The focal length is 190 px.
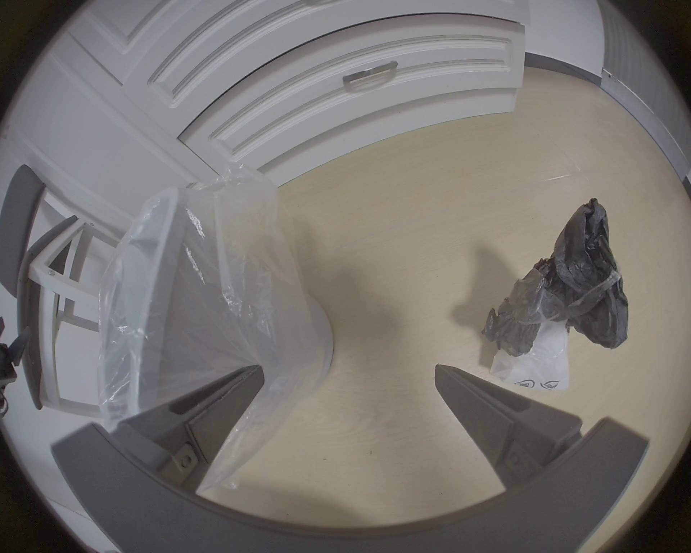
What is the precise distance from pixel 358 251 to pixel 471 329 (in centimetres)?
20.5

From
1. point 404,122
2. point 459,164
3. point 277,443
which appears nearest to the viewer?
point 277,443

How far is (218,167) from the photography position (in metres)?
0.351

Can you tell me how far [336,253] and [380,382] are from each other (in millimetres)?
214

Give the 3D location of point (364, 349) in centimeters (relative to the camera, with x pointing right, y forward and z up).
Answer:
(2.6, 25.2, -10.2)

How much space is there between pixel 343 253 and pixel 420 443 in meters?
0.305

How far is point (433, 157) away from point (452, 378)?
40.6cm

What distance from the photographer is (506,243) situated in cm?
22.4

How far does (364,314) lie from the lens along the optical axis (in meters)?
0.270

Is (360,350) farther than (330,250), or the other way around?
(330,250)

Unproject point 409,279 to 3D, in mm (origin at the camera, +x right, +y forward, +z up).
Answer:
(93, 263, -4)

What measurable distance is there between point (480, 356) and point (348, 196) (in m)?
0.353

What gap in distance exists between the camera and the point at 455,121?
1.110ft

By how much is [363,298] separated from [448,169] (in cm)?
29.5

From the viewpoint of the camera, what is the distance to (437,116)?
33.0cm

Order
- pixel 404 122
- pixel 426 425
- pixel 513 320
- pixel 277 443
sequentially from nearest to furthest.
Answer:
pixel 513 320 → pixel 426 425 → pixel 277 443 → pixel 404 122

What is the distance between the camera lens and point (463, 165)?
0.962ft

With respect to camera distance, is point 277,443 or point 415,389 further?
point 277,443

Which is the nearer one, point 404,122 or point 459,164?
point 459,164

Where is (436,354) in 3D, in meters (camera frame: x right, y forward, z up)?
(0.116, 0.215, -0.099)

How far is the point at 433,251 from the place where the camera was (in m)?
0.263

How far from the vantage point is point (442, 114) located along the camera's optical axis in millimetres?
326

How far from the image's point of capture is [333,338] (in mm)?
273
